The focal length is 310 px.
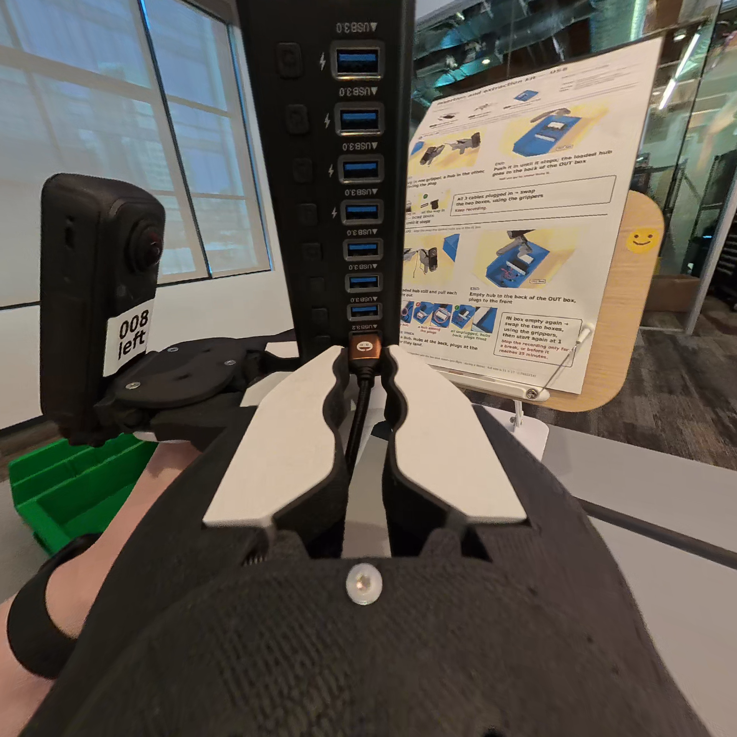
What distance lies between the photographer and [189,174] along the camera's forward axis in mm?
2649

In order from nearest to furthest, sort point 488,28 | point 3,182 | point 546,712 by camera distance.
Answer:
point 546,712 → point 3,182 → point 488,28

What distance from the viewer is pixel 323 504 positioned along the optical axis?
7.1 centimetres

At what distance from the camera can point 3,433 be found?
77.56 inches

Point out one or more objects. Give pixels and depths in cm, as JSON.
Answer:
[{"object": "tall black multi-port USB hub", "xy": [339, 167], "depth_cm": 10.8}, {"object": "paper sheet", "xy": [518, 223], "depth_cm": 36.5}, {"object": "orange-collared USB plug", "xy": [364, 347], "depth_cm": 14.2}]

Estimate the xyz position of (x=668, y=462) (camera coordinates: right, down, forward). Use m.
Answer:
(0.416, 0.130, 0.428)

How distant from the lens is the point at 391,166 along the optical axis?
0.359 ft

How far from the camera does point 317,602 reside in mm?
48

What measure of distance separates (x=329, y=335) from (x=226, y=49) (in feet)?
13.01

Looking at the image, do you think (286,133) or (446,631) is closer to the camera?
(446,631)

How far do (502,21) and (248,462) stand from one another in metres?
4.22

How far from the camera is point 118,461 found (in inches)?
16.87

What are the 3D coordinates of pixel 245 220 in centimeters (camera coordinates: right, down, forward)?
(-124.5, -149.3, 312.8)

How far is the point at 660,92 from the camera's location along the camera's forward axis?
12.732ft

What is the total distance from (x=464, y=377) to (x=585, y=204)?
223 mm

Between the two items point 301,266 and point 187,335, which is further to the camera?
point 187,335

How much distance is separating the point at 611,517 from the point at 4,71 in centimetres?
336.4

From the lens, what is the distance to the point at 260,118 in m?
0.10
